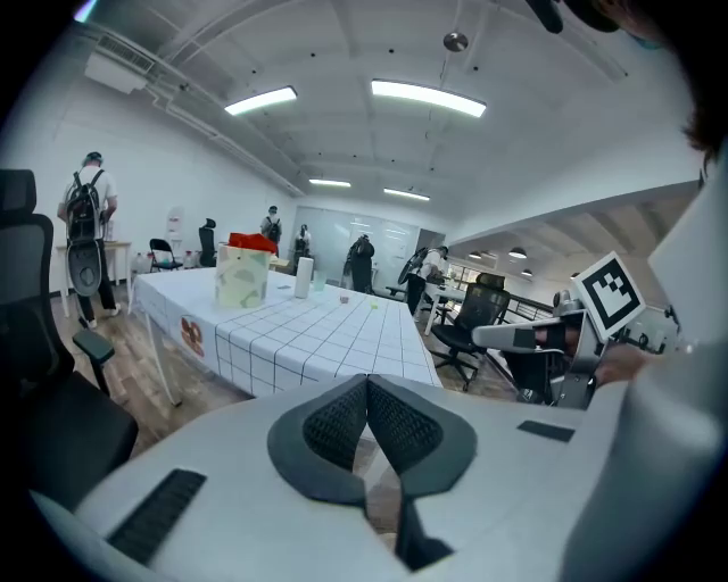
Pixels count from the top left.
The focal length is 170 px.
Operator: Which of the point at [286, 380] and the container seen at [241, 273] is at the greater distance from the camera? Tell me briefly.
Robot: The container seen at [241, 273], I'd say.
